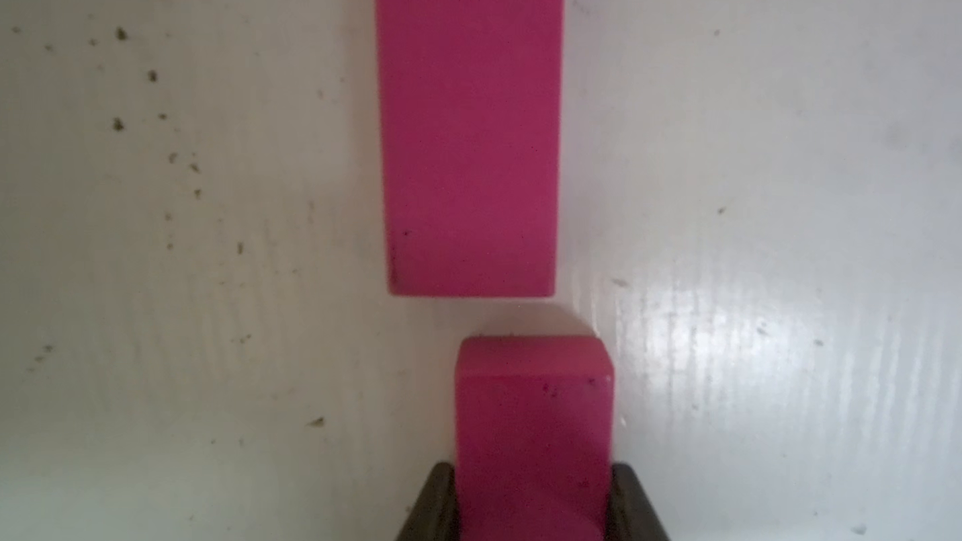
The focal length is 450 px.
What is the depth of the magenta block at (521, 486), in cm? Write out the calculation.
Actual size ≈ 2.8 cm
Edges: (454, 486), (609, 486)
Size in pixels = 609 − 454 = 155 px
Depth = focal length × actual size ÷ size in pixels = 450 × 2.8 ÷ 155 = 8.1 cm
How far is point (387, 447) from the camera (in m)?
0.095
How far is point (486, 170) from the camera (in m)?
0.073
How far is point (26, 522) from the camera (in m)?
0.094
